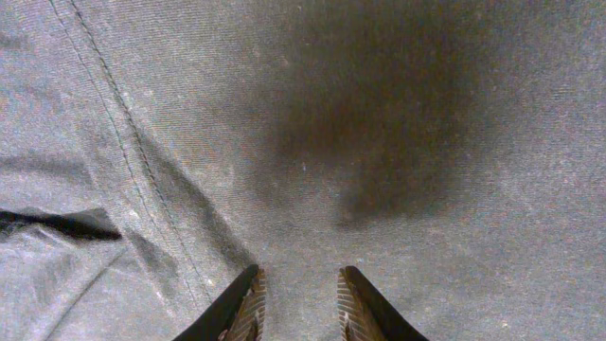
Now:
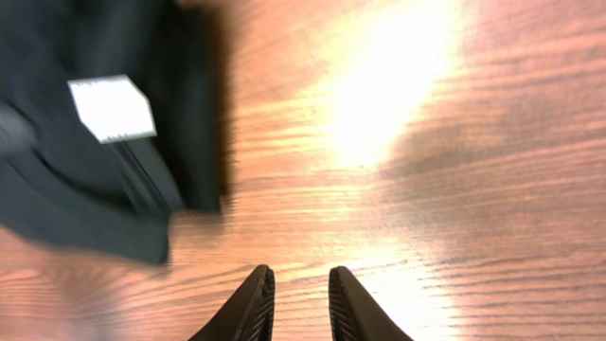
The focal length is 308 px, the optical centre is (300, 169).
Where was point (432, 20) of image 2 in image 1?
out of view
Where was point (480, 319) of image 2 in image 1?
out of view
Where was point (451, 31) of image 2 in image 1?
out of view
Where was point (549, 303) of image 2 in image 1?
out of view
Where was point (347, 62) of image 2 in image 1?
out of view
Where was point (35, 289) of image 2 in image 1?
out of view
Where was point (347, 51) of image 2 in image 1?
out of view
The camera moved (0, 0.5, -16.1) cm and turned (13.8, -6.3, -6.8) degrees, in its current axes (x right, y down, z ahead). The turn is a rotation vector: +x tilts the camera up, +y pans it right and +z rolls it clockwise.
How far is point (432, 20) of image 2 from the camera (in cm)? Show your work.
In image 1: out of view, so can't triangulate
Depth ≈ 23.2 cm
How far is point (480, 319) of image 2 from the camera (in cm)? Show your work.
In image 1: out of view, so can't triangulate
Depth ≈ 26.1 cm
